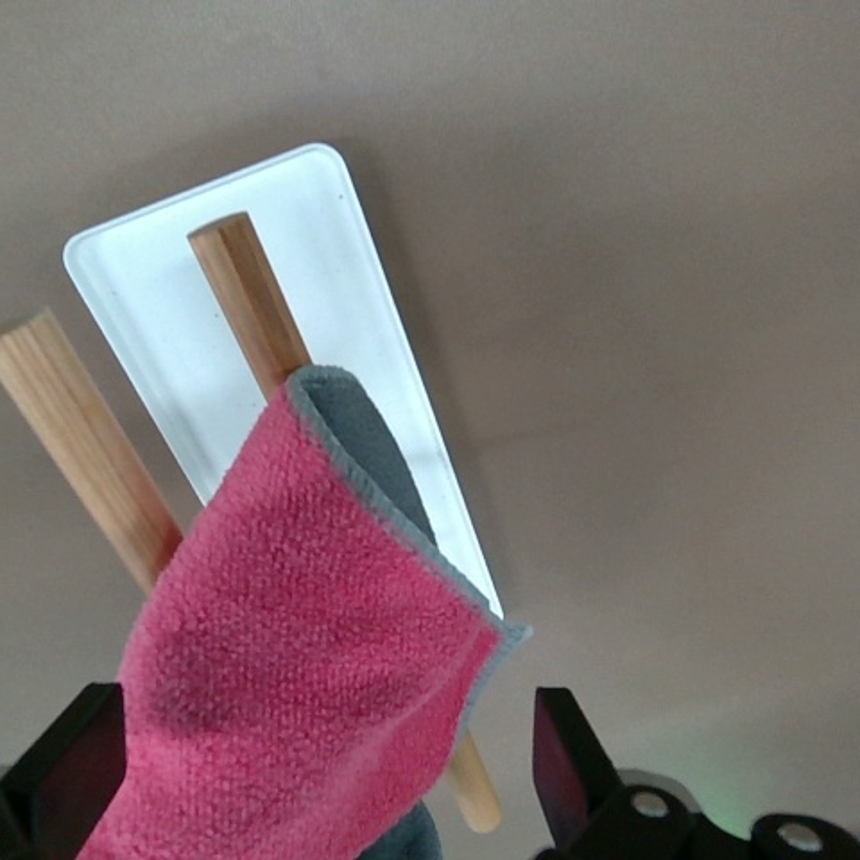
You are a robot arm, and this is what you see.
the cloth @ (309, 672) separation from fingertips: 0.6 in.
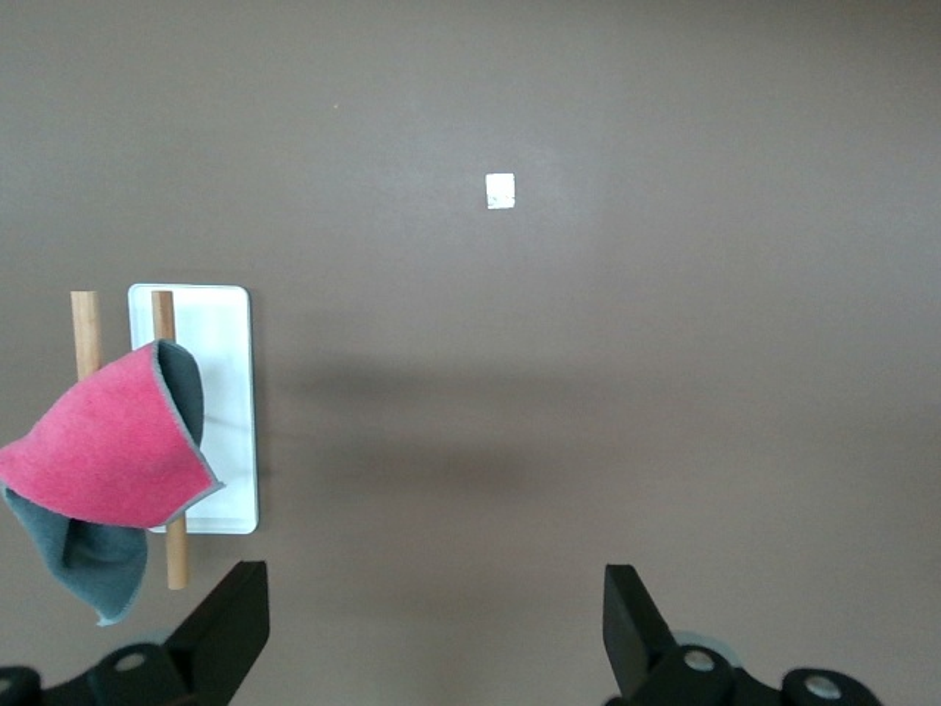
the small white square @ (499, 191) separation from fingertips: 16.1 in.
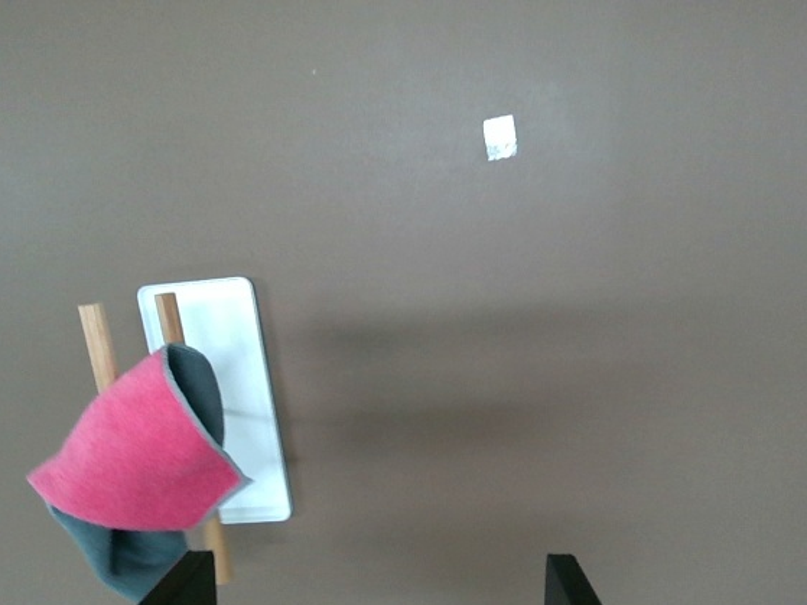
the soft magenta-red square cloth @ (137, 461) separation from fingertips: 10.9 in.
